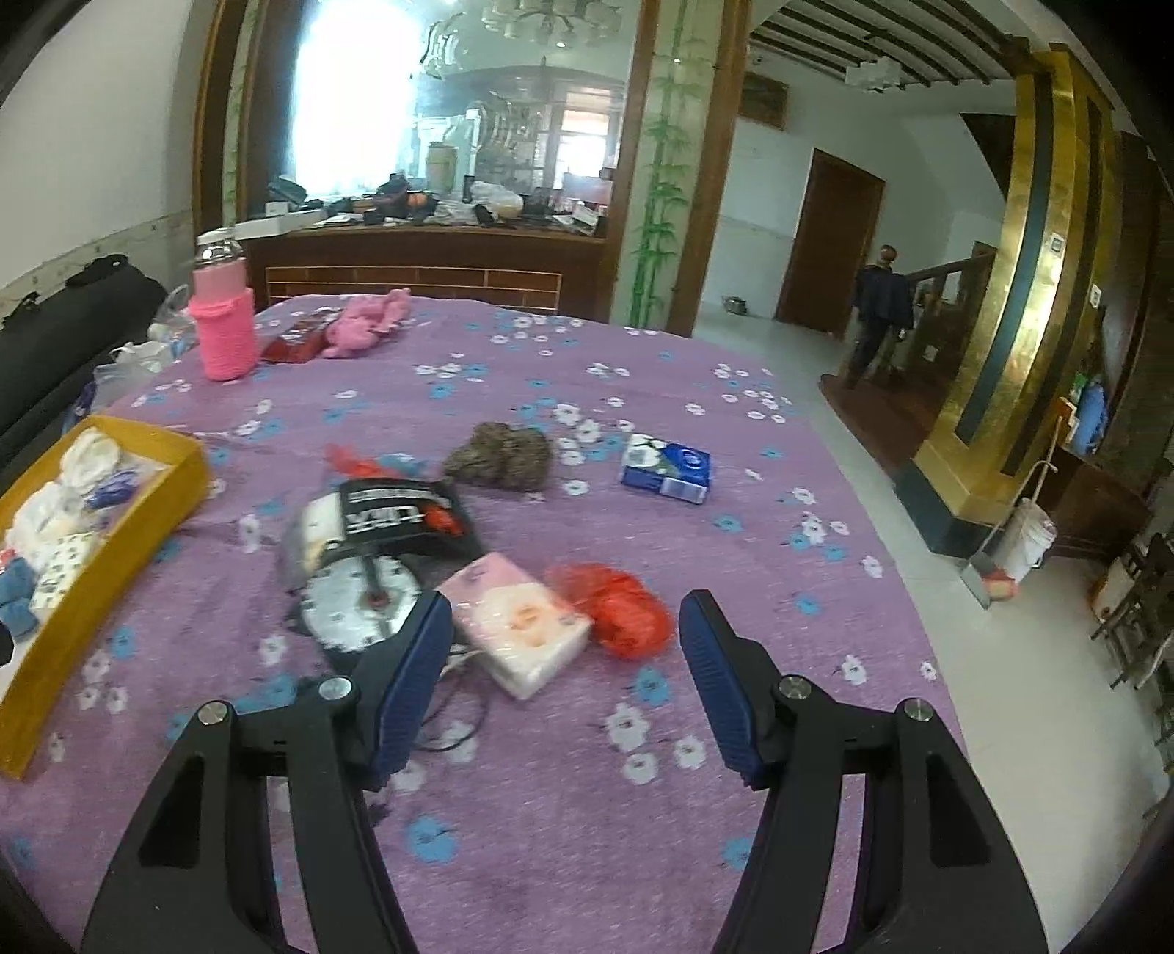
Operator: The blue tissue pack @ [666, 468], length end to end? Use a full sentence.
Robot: The longest measurement of the blue tissue pack @ [666, 468] is around 71 millimetres.
